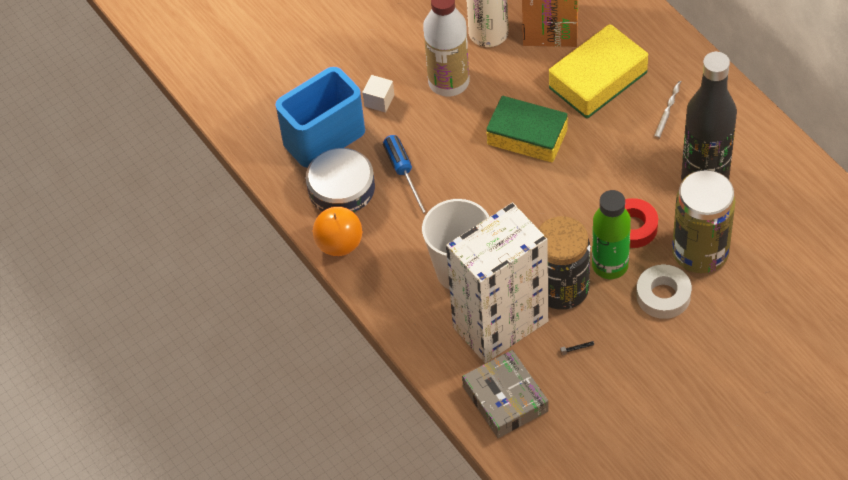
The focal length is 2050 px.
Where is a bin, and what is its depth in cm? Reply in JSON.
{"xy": [320, 115], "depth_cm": 255.9}
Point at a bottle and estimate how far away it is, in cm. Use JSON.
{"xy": [446, 49], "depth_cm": 258.6}
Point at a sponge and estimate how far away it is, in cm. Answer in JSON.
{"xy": [527, 128], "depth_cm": 258.7}
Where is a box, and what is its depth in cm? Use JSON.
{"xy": [498, 282], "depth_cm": 231.6}
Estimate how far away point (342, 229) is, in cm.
249.3
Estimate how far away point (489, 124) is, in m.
2.59
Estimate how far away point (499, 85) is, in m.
2.67
